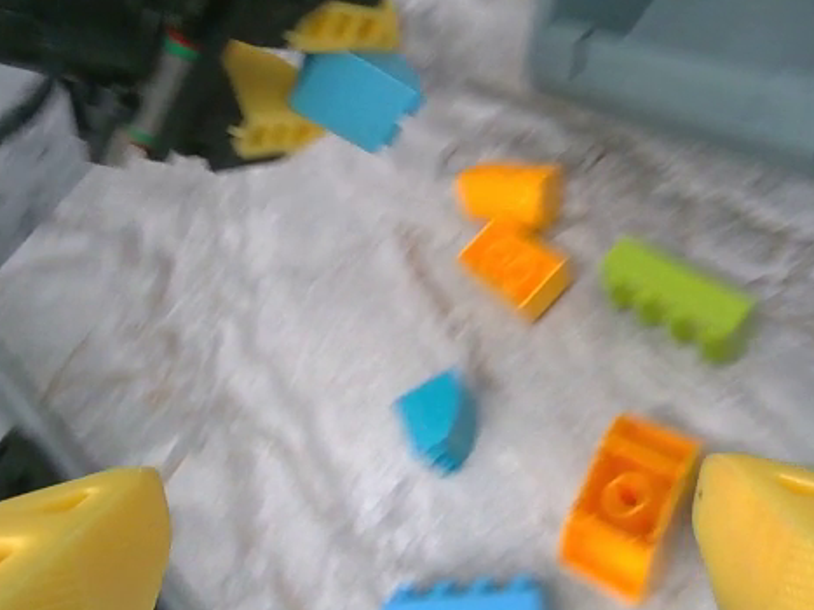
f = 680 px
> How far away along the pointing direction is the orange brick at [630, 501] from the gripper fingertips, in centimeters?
11.3 cm
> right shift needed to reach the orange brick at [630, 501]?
yep
